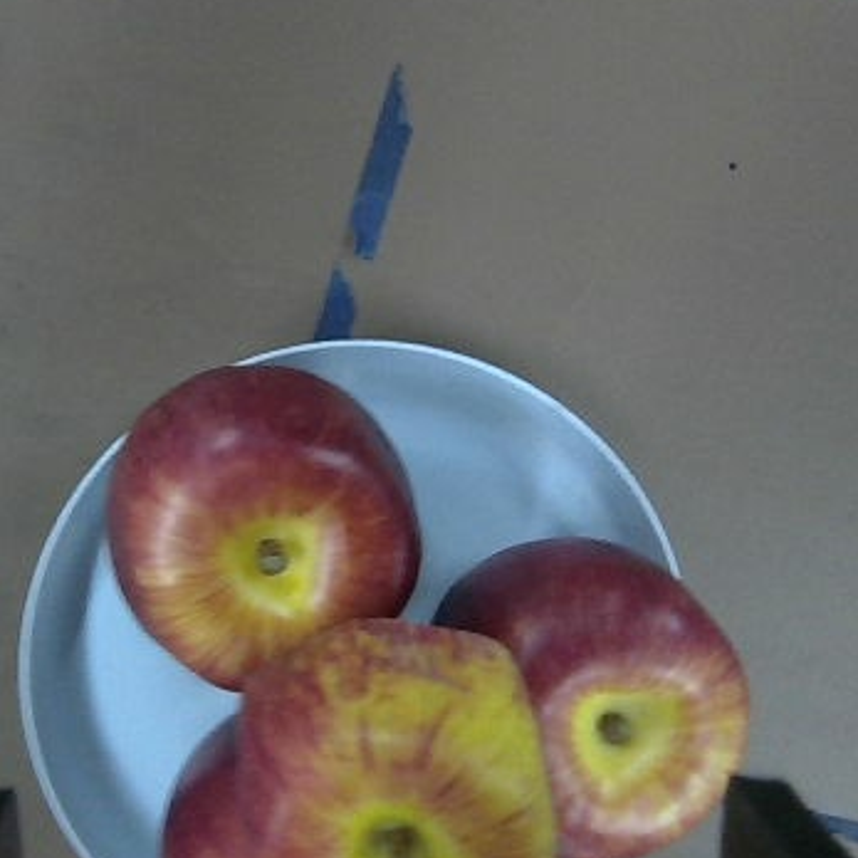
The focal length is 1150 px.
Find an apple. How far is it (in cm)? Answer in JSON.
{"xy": [634, 676], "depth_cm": 26.2}
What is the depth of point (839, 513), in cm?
32.8
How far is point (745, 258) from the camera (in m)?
0.319
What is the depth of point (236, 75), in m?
0.307
